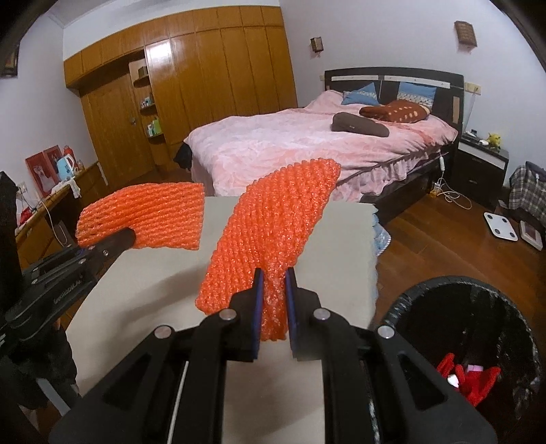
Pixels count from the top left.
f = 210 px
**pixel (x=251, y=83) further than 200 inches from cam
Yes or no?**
no

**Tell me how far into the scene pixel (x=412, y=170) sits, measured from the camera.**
40.8 inches

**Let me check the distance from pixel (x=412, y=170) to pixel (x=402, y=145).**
9.2 inches

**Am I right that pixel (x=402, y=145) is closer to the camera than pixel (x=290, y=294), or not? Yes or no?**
no

